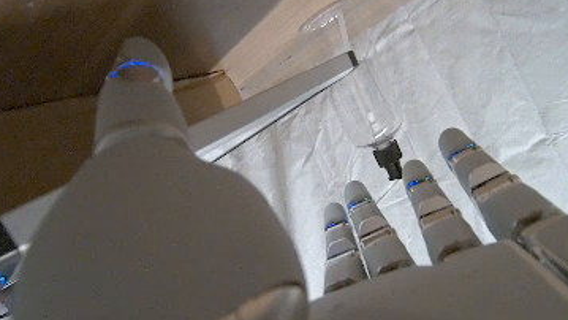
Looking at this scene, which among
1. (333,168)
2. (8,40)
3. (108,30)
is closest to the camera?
(8,40)

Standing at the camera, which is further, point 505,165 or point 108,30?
point 505,165

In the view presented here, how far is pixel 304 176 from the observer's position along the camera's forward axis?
917mm

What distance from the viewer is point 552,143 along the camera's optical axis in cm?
60.0

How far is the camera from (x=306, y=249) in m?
1.010

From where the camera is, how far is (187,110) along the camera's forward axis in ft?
1.052

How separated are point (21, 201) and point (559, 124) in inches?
29.06

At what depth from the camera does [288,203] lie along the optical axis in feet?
3.206

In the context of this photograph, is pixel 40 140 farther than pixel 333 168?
No

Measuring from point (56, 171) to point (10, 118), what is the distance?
1.34 inches

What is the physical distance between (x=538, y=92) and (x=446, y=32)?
0.613ft

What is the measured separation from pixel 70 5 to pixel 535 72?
2.240 feet

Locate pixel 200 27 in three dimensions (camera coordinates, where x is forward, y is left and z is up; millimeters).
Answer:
(241, 54, 79)

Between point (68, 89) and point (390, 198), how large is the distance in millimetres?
716

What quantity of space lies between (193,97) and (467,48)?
1.752ft

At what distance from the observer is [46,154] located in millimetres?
215

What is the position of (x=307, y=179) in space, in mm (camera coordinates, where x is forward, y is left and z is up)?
(916, -65, -50)

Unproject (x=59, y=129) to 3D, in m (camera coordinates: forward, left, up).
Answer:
(0.226, 0.136, 0.016)

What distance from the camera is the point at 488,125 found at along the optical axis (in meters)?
0.652

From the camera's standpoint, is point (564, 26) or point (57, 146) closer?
point (57, 146)

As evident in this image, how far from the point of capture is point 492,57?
0.616 metres

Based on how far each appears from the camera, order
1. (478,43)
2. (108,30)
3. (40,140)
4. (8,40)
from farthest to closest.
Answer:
1. (478,43)
2. (40,140)
3. (108,30)
4. (8,40)

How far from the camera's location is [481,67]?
2.066ft
